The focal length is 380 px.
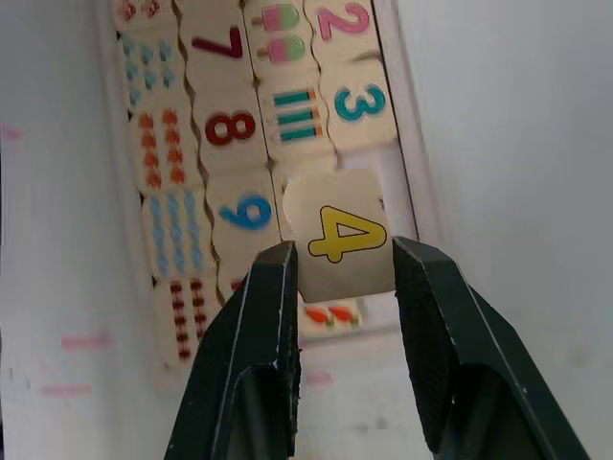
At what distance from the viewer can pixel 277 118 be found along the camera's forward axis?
6.16 inches

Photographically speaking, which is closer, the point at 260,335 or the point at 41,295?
the point at 260,335

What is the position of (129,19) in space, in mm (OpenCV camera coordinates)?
(-77, -92, 161)

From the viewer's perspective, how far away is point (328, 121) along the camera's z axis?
15.6 centimetres

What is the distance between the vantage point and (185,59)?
0.16 metres

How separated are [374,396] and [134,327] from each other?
10.8 cm

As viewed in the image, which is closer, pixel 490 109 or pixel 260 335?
pixel 260 335

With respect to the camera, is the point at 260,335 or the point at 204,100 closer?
the point at 260,335

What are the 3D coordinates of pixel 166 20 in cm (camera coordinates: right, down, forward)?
(-6.0, -9.1, 16.0)

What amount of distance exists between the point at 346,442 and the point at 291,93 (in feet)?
0.49

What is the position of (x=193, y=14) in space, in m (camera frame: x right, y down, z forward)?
(-0.048, -0.093, 0.159)

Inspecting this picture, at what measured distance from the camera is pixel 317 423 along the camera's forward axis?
0.16 m

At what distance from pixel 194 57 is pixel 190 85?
13 millimetres

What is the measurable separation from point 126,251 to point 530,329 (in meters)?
0.18

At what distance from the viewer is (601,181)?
0.15 meters

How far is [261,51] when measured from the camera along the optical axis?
0.16 meters

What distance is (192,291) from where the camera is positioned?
15.6cm

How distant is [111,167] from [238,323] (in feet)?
0.42

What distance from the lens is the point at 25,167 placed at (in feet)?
0.54

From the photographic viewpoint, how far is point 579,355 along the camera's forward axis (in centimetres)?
15.3

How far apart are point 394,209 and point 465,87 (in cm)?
6.2
